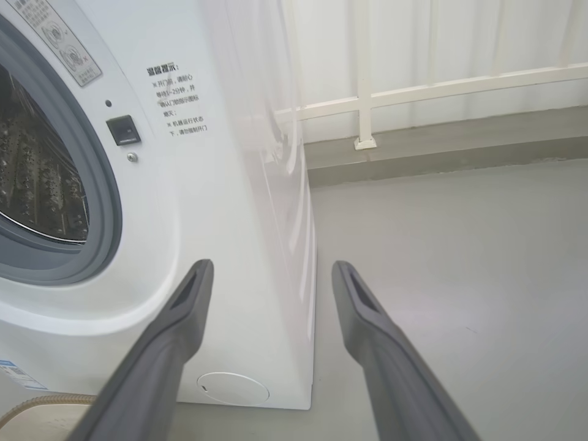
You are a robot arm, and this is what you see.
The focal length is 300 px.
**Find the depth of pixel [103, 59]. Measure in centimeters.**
About 21.2 centimeters from the camera.

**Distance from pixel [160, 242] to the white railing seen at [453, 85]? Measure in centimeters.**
Best guess: 108.5 centimeters.

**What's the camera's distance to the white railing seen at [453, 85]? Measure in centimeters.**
Roughly 104.7 centimeters.

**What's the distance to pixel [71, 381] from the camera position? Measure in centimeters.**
Close to 48.0 centimeters.

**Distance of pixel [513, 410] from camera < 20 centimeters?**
No.

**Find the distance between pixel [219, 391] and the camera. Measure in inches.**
The depth is 17.3 inches.

